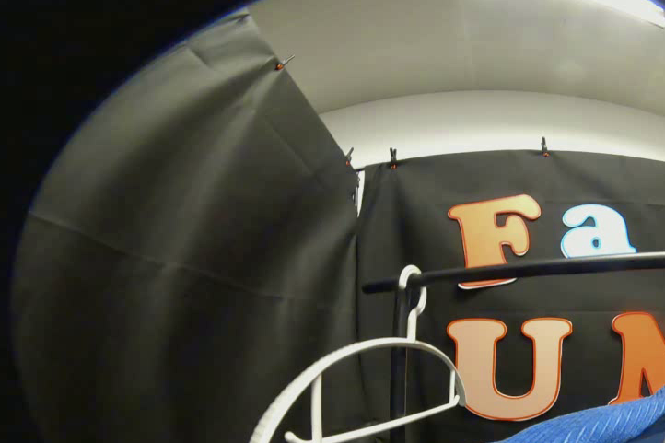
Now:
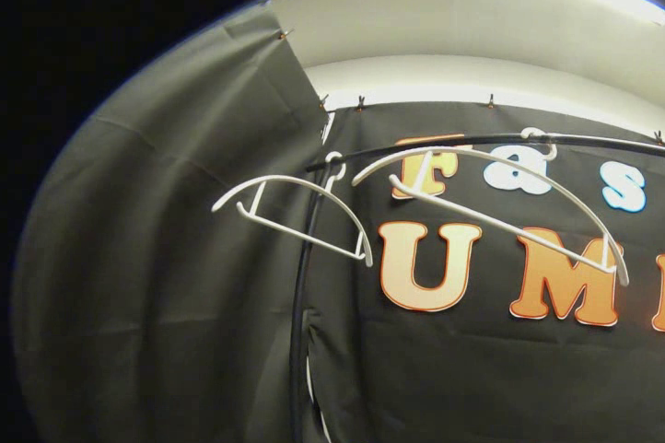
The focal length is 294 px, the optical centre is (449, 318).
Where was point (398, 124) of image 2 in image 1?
[445, 185]
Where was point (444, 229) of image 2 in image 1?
[527, 326]
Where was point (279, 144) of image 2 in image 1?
[305, 222]
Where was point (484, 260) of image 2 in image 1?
[574, 355]
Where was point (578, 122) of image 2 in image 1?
[639, 163]
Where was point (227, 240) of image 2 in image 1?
[264, 362]
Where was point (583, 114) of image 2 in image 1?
[638, 153]
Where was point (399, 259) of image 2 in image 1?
[476, 364]
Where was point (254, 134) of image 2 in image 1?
[272, 213]
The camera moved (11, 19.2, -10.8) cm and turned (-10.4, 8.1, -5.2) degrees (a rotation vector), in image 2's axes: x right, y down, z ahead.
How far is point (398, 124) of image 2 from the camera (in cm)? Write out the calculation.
Same point in image 1: (445, 185)
Lens distortion: too large to triangulate
Depth ≈ 86.7 cm
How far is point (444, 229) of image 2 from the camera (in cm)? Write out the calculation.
Same point in image 1: (527, 326)
Lens distortion: too large to triangulate
Depth ≈ 84.6 cm
